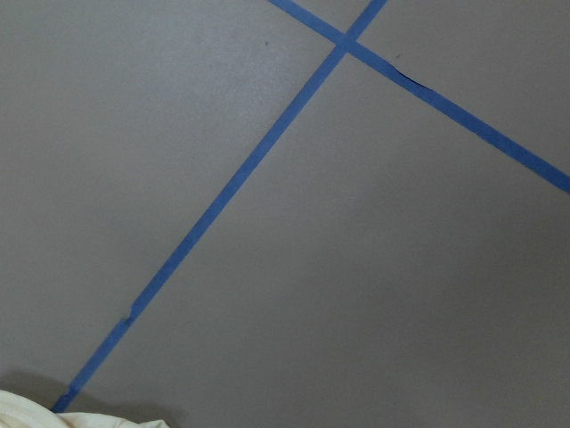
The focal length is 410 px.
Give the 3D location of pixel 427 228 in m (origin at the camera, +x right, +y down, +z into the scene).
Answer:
(0.094, 0.011, 0.274)

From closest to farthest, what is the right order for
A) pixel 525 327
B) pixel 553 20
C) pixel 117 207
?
pixel 525 327 < pixel 553 20 < pixel 117 207

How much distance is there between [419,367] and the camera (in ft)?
0.863

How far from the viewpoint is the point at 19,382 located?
324mm

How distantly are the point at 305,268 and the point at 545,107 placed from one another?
0.190 meters

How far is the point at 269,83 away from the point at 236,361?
0.206m

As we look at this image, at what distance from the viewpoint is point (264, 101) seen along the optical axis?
1.032 ft

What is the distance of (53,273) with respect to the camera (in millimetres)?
329

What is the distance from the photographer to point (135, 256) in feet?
1.034

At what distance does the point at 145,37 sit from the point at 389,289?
0.284 metres

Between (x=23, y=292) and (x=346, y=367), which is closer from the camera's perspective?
(x=346, y=367)

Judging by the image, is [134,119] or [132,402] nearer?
[132,402]

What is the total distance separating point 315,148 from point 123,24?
20.8 cm

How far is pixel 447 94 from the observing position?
284mm

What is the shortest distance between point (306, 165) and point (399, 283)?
104mm

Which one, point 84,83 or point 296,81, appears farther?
point 84,83

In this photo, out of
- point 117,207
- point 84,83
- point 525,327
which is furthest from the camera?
point 84,83

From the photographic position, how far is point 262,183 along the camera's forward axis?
305 millimetres

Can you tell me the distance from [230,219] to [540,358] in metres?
0.220

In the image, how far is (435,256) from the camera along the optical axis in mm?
270

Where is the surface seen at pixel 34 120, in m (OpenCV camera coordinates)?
(-0.222, -0.081, 0.362)

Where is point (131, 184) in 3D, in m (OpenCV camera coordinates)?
(-0.123, -0.023, 0.328)

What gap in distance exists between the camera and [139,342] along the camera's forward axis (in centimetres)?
30.4
